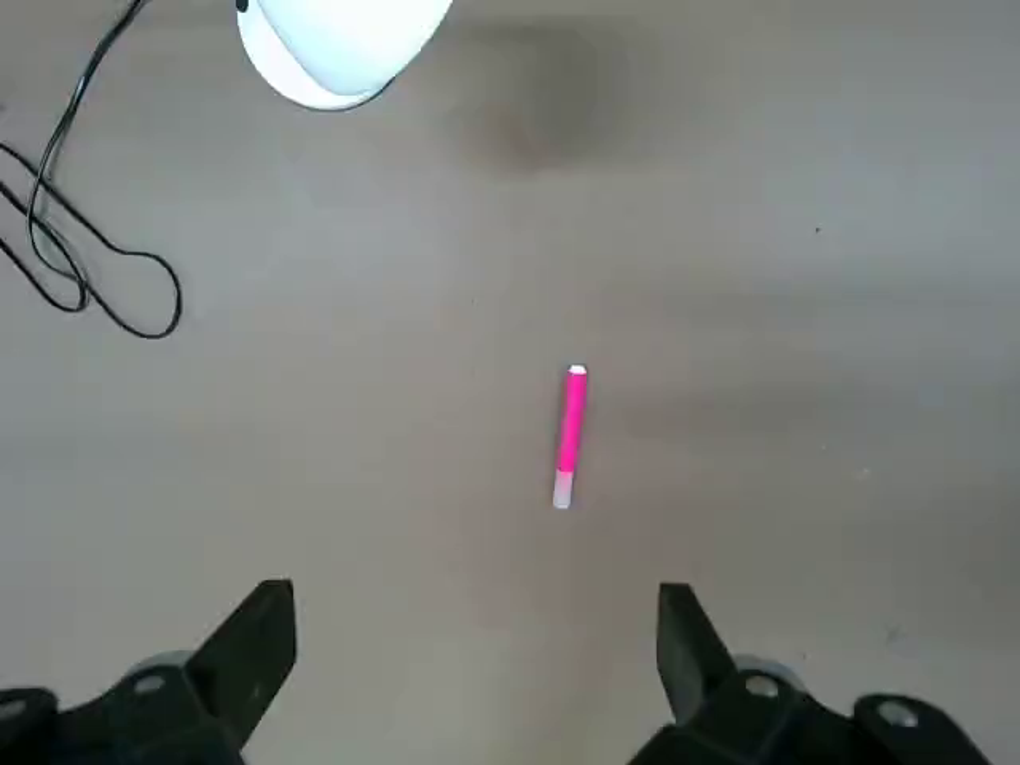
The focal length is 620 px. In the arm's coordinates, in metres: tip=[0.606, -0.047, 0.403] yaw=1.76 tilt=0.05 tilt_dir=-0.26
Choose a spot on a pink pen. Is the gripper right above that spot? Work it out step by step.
Pink pen: pixel (576, 394)
Going straight down, the gripper lands at: (521, 369)
Error right in the image ≈ 0.048 m
Error up in the image ≈ -0.021 m
Image right, in the arm's axes = (cos(yaw), sin(yaw)) = (cos(1.76), sin(1.76)) = (-0.188, 0.982)
Image up, in the arm's axes = (-sin(yaw), cos(yaw)) = (-0.982, -0.188)
Move = error right * image right + error up * image up = 0.048 * (-0.188, 0.982) + (-0.021) * (-0.982, -0.188) = (0.012, 0.051) m
Goal = tip + move = (0.606, -0.047) + (0.012, 0.051) = (0.618, 0.004) m
Length of the move = sqrt(0.012^2 + 0.051^2) = 0.052 m
Lined up (within 0.02 m)? 0.052 >= 0.02, so no
